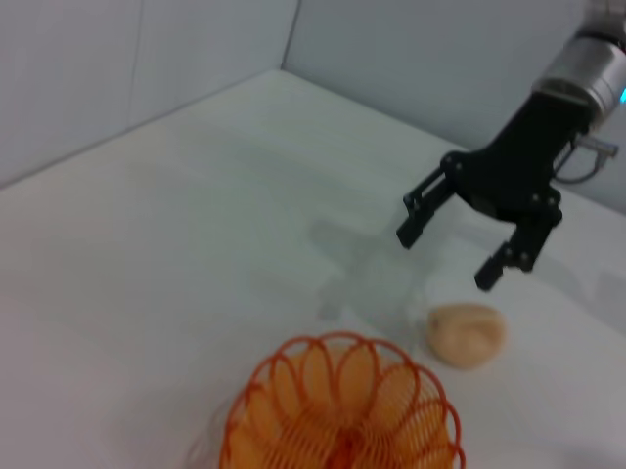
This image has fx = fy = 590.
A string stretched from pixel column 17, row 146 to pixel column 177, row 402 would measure 0.264 m.
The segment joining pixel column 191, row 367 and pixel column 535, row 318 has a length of 0.343 m.
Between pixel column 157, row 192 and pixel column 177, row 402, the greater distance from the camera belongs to pixel column 157, row 192.
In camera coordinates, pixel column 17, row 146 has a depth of 0.493 m.
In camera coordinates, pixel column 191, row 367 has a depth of 0.400 m.
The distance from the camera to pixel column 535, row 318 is 0.573 m.
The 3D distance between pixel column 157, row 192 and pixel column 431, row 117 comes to 0.486 m.
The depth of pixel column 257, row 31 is 0.807 m.
